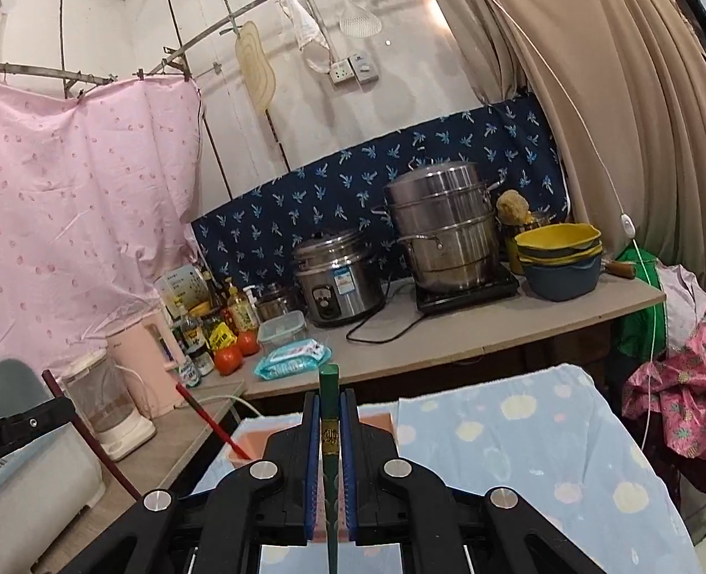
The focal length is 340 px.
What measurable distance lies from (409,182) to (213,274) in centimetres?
95.9

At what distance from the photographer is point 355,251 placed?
1.03 m

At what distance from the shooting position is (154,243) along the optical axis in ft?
3.66

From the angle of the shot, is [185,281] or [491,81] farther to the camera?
[185,281]

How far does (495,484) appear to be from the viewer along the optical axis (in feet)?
1.16

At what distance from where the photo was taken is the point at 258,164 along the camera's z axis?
52.39 inches

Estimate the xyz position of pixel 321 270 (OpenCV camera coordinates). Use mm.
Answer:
(-90, -49, 997)

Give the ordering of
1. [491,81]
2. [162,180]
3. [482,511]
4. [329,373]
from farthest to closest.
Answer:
[162,180] > [491,81] > [329,373] > [482,511]

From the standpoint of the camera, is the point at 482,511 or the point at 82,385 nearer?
the point at 482,511

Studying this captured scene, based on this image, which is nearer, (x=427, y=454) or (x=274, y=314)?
(x=427, y=454)

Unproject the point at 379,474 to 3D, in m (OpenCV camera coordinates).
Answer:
(0.007, 0.043, 0.071)

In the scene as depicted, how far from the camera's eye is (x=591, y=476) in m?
0.30

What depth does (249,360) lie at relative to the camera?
1.00 metres

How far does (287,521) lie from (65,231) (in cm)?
106.1

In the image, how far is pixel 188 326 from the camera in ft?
3.47

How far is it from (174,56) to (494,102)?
50.61 inches

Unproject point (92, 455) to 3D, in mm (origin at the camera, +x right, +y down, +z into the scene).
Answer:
(-477, 299, 438)

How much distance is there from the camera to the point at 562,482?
310 millimetres

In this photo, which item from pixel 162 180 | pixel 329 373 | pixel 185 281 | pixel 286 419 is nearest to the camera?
pixel 329 373

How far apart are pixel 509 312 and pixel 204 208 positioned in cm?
128.6

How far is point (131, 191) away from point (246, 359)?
740 mm

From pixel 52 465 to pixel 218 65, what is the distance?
156.0 cm

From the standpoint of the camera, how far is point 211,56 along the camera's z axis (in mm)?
1200
